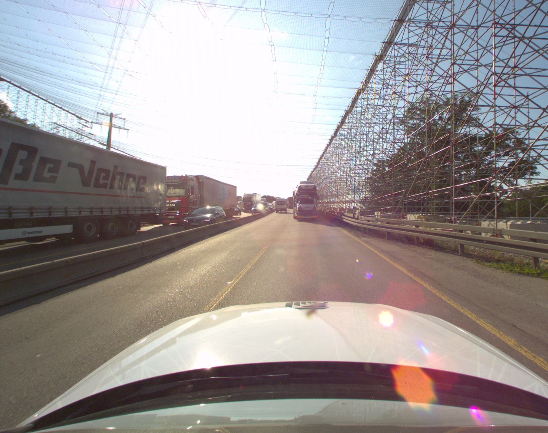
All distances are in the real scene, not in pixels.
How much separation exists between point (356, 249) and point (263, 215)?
2652 centimetres

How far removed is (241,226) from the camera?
18.9 metres

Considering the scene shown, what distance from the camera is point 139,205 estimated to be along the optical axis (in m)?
14.8

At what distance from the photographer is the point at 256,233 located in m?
14.0

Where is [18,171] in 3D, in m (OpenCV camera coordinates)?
(-7.70, -1.39, 8.90)

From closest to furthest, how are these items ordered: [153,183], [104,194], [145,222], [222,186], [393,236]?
[393,236] → [104,194] → [153,183] → [145,222] → [222,186]

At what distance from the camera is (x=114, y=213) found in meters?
12.9

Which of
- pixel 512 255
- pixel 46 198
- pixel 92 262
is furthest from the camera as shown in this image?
pixel 46 198

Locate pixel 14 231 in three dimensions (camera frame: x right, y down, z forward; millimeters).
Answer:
(-7677, 411, 8851)

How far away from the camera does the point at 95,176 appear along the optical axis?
11.9m

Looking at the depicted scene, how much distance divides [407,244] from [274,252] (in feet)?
16.3

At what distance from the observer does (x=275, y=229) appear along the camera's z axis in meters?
16.3

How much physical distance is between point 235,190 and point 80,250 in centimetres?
2559

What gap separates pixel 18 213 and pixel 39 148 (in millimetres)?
2174

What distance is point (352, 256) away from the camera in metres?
7.56

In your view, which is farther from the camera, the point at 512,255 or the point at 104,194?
the point at 104,194

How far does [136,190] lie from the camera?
47.4 feet

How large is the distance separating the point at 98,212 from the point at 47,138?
335 centimetres

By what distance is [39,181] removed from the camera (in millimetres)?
9527

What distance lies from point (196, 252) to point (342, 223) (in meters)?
14.2

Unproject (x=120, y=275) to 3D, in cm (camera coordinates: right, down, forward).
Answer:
(-332, 127, 629)

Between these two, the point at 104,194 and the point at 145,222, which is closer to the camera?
the point at 104,194

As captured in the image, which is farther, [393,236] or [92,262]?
[393,236]
